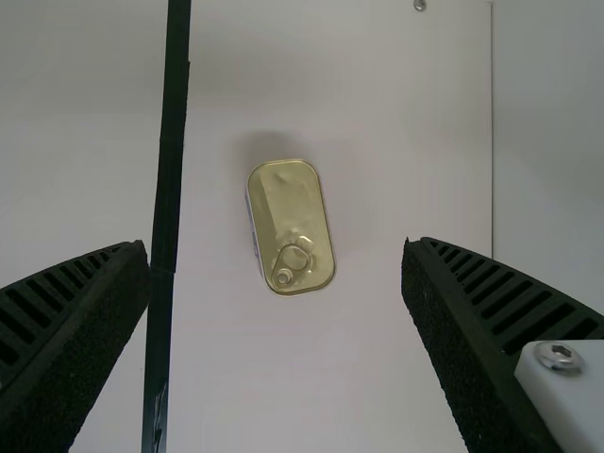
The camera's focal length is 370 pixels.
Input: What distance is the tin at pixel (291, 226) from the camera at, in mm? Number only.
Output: 275
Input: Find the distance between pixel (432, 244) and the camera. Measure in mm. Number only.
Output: 109
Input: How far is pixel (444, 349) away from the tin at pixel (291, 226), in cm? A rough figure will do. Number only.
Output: 20
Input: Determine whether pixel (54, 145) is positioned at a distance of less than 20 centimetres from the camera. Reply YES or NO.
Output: NO
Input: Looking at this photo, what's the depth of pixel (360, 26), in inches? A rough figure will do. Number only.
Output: 14
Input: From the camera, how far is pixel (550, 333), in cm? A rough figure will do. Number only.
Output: 7
